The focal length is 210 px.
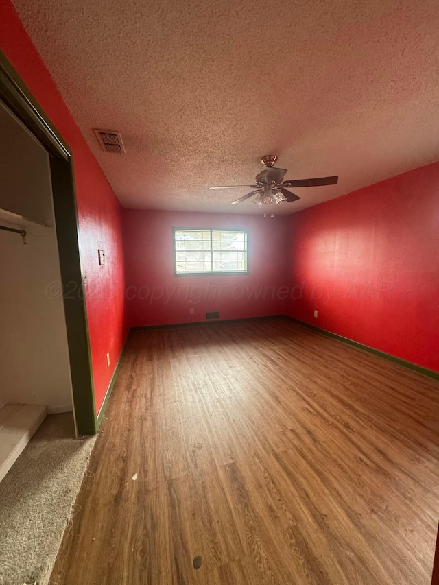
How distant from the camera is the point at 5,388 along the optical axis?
1763mm

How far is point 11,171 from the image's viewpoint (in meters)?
1.35

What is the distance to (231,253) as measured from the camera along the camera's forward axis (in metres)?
4.72

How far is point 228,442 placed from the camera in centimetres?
158

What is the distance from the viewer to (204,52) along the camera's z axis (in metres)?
1.07

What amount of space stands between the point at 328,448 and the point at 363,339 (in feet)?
7.34

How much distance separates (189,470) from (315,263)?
387 centimetres

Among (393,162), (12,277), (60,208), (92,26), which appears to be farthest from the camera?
(393,162)

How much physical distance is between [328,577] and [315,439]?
30.3 inches

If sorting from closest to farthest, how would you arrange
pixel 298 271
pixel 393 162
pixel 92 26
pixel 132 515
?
pixel 92 26
pixel 132 515
pixel 393 162
pixel 298 271

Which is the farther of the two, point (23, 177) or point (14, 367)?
point (14, 367)

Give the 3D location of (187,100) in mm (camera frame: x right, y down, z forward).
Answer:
(-213, -1280, 1386)

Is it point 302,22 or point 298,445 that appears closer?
point 302,22

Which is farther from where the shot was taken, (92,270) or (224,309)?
(224,309)

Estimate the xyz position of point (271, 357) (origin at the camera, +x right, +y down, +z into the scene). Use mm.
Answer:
(761, 946, 3018)

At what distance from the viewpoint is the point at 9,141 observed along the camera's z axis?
1282mm

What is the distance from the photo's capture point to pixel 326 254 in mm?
3848

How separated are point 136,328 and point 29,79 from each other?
3.79 metres

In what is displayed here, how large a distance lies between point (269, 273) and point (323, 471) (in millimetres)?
3959

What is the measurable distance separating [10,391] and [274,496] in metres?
2.20

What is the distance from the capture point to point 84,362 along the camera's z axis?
5.02 feet

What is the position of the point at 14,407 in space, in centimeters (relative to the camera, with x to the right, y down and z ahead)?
(-173, 97, 176)

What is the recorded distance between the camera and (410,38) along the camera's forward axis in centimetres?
101
